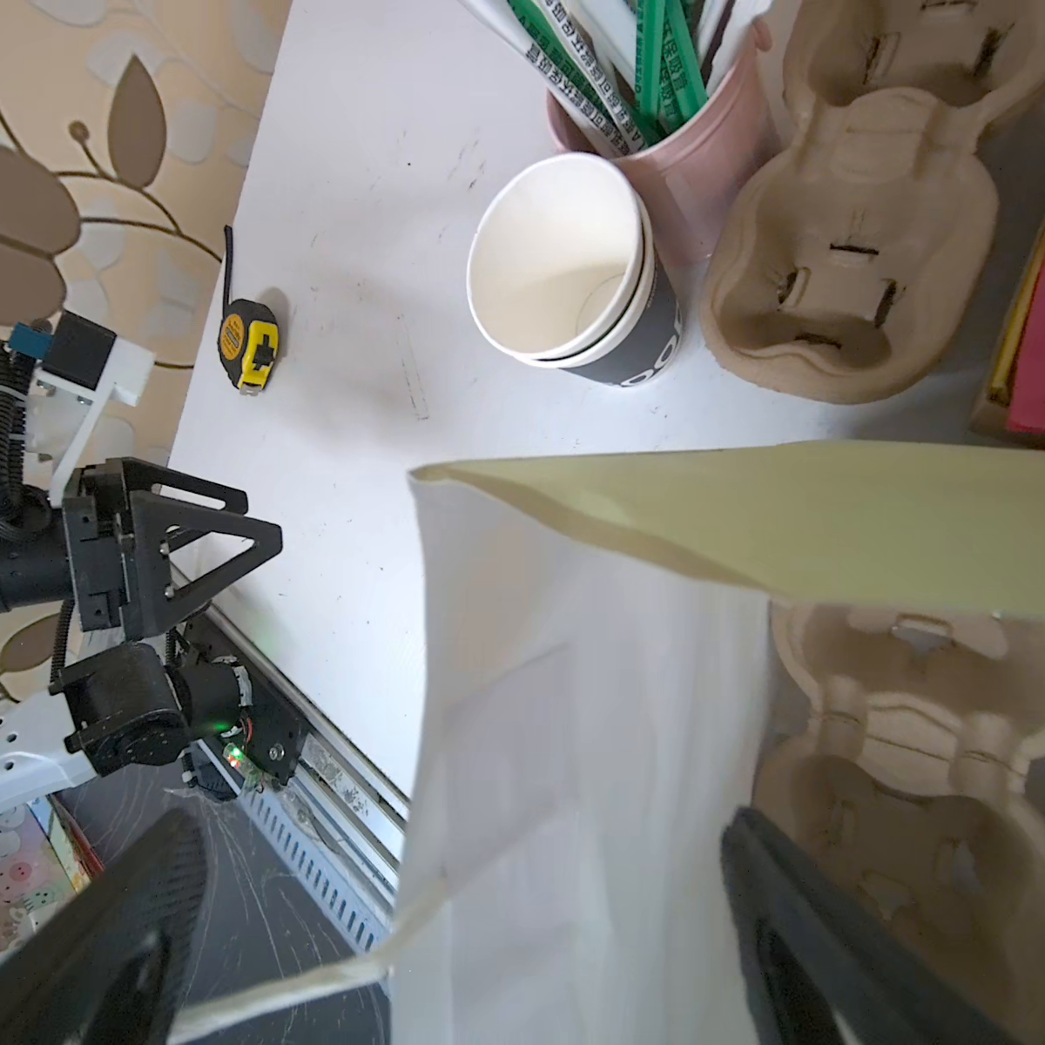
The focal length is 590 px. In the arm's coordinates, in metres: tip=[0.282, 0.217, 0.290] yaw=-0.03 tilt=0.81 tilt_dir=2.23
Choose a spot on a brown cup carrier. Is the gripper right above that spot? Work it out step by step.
Brown cup carrier: pixel (856, 237)
Spot straight below the gripper: (735, 658)
Offset right in the image ≈ 0.071 m
Offset up in the image ≈ 0.196 m
Image right, in the arm's axes = (cos(yaw), sin(yaw)) = (cos(-0.03), sin(-0.03)) = (1.000, -0.030)
Image up, in the arm's axes = (-sin(yaw), cos(yaw)) = (0.030, 1.000)
Move = offset right × image right + offset up × image up = 0.071 × (1.000, -0.030) + 0.196 × (0.030, 1.000) = (0.077, 0.194) m
Goal = tip + move = (0.282, 0.217) + (0.077, 0.194) = (0.359, 0.411) m
Length of the move = √(0.077² + 0.194²) = 0.209 m
Lined up (within 0.02 m)? 0.209 ≥ 0.02, so no
